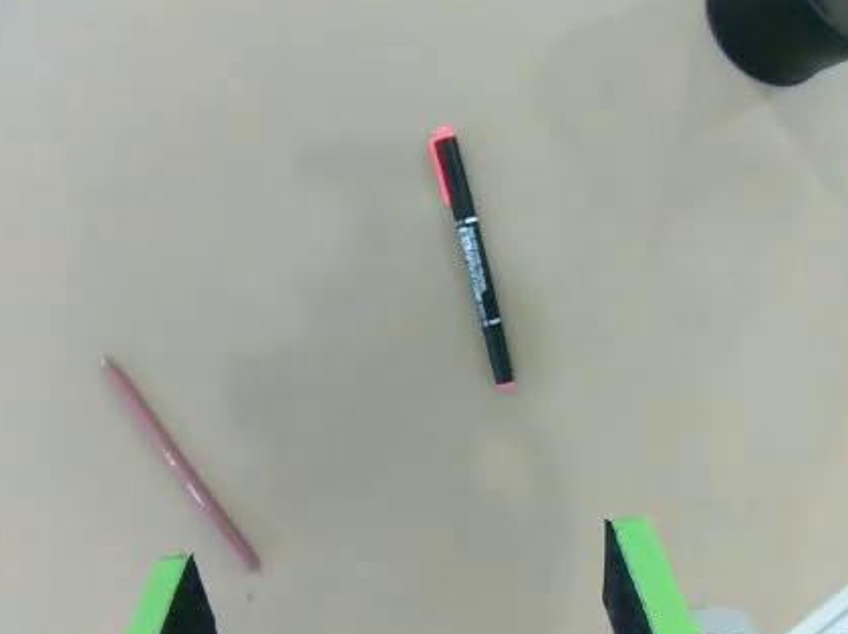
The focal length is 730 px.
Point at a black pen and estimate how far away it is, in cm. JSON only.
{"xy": [444, 143], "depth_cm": 35.4}
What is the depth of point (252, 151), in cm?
36.6
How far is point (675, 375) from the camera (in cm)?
37.5
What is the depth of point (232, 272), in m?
0.38
